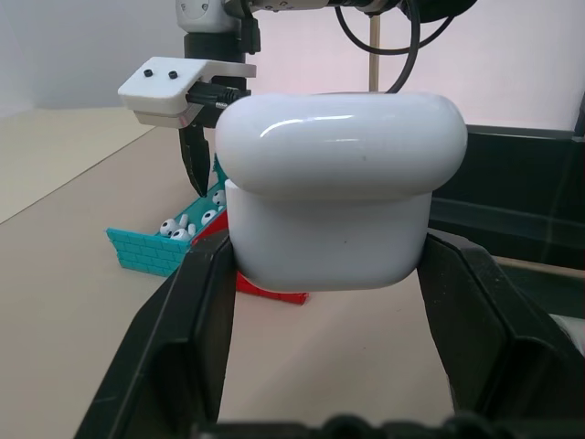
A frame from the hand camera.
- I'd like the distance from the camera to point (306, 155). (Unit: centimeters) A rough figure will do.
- 7 cm.
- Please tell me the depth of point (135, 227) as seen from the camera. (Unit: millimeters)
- 312 mm.
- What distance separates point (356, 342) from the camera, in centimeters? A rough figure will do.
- 19 cm.
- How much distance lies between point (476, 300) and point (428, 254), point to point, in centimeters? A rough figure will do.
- 2 cm.
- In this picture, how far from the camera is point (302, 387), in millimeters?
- 165 mm.
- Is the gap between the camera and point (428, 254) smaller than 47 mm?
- No.
